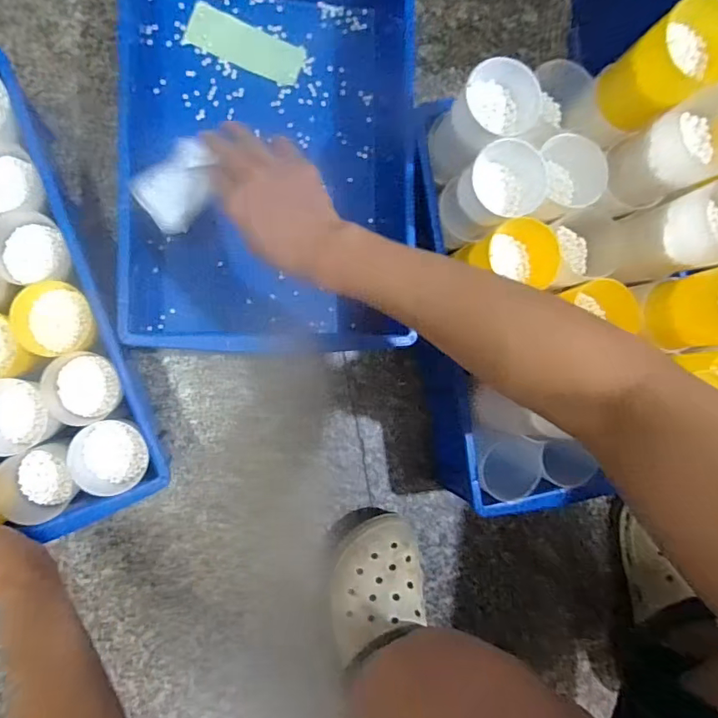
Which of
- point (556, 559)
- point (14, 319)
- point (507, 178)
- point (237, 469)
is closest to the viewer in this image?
point (14, 319)

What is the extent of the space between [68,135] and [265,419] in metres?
0.366

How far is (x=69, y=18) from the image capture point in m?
0.473

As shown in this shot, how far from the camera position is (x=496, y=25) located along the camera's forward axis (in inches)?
24.14

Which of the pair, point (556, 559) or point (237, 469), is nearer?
point (237, 469)

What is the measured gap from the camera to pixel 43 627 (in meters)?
0.297

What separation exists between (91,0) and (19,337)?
0.377m

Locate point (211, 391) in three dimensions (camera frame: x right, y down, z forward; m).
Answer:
(-0.165, 0.036, 0.513)

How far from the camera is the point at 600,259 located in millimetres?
474

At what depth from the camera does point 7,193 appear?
0.387 metres

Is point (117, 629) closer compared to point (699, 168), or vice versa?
point (699, 168)

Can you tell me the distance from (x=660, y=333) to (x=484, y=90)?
25.2 cm

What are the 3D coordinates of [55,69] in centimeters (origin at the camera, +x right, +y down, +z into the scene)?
(-31.8, -30.1, 46.6)

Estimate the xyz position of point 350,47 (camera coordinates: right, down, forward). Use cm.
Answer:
(-1.5, -34.9, 54.9)

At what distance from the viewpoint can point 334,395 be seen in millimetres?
550

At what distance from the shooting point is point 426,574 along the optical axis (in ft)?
1.895

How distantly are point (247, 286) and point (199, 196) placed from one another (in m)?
0.114

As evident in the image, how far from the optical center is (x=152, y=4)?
0.476m

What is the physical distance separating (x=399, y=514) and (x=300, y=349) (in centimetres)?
22.5

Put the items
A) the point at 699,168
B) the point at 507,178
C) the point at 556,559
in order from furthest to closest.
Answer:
the point at 556,559 > the point at 507,178 > the point at 699,168

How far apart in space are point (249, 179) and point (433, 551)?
45.7 cm

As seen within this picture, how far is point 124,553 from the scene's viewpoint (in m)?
0.483
